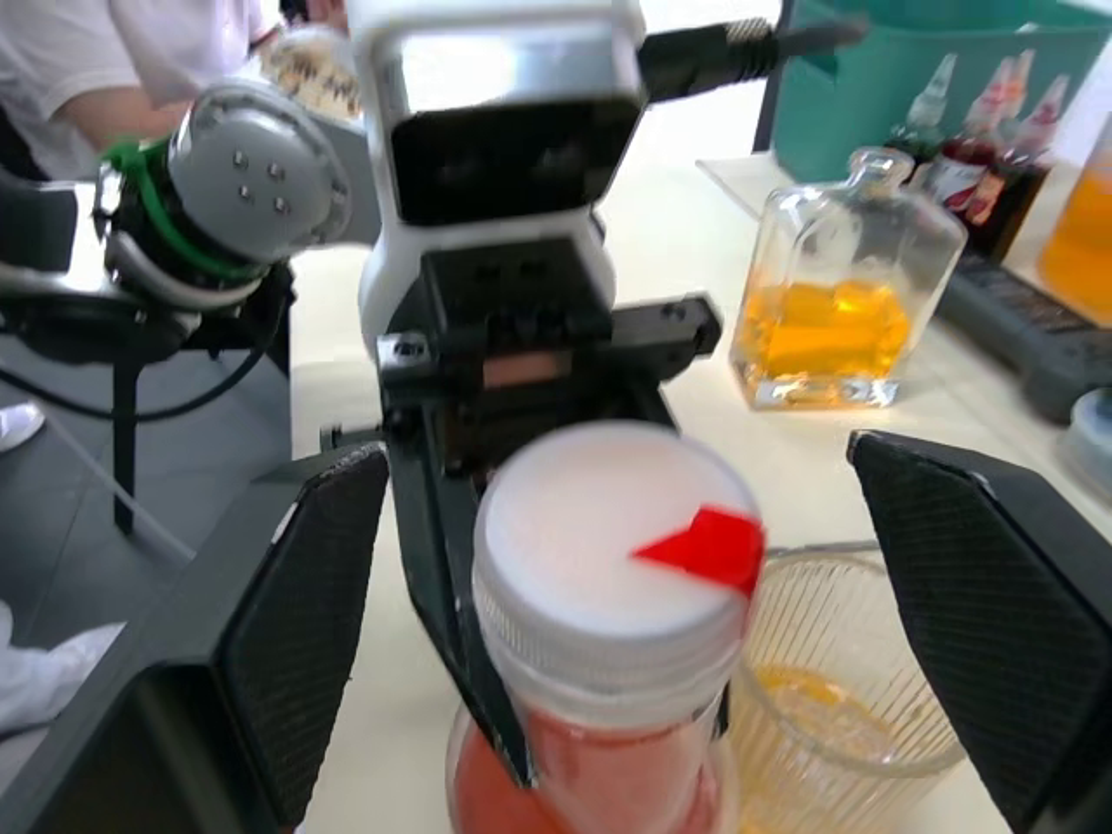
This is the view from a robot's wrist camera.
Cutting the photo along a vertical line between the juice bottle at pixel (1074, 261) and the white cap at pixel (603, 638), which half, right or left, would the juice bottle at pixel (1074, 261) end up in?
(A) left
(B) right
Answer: (B) right
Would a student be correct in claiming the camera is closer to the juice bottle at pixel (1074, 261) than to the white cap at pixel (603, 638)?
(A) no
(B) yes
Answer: (A) no
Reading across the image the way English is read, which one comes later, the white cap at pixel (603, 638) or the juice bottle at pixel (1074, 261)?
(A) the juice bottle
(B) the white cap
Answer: (A) the juice bottle
